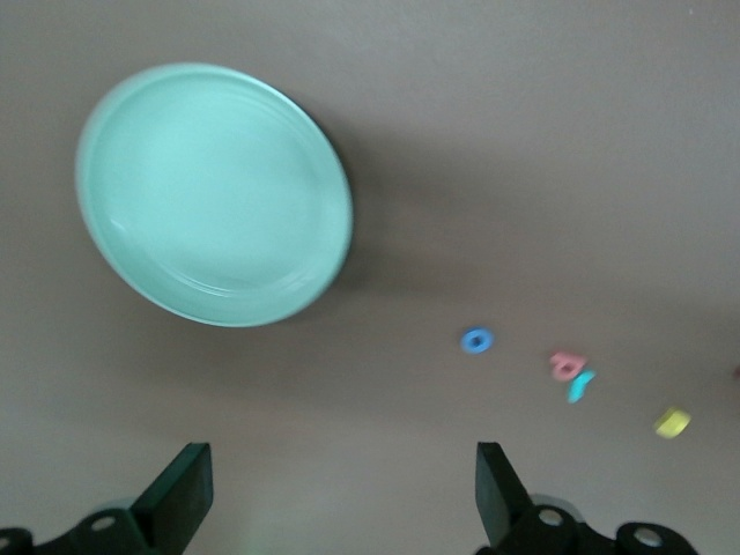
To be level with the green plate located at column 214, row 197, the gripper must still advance 19.4 cm.
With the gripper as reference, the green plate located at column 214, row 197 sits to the left.
